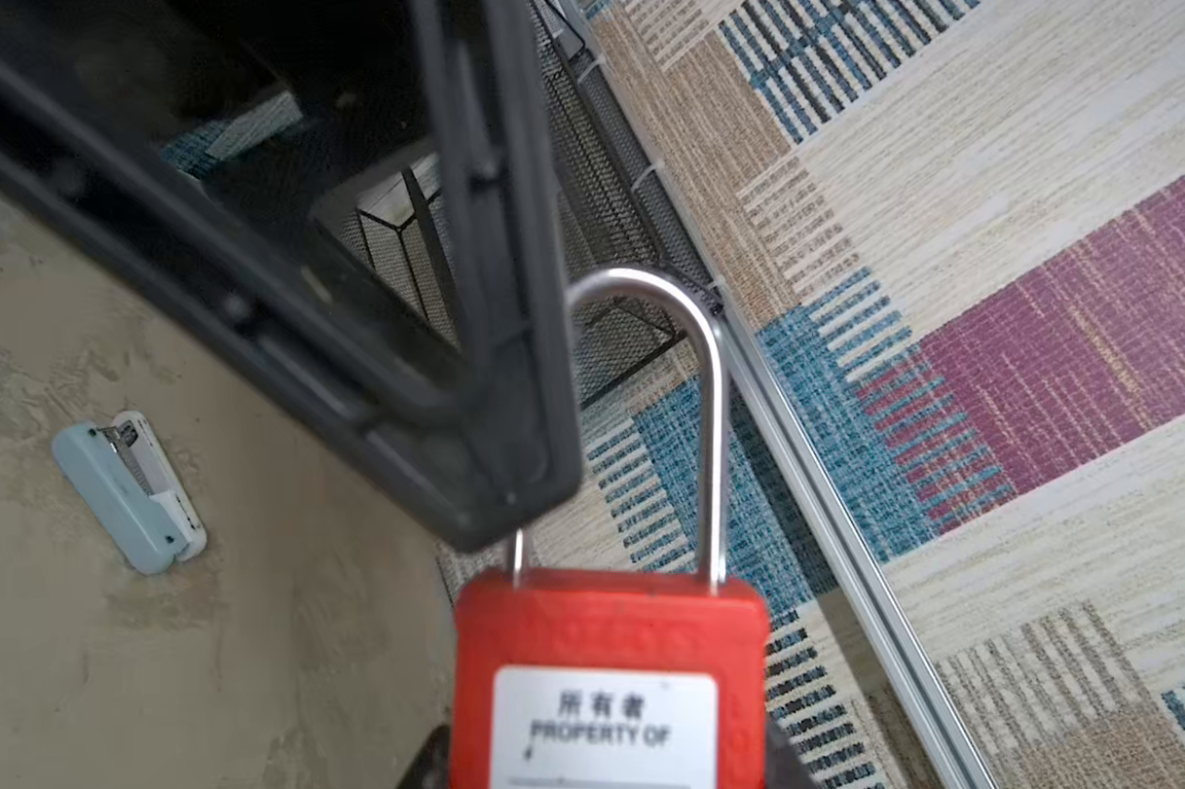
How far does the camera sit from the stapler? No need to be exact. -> Close to 423 mm.
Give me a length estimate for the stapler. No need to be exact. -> That's around 102 mm.
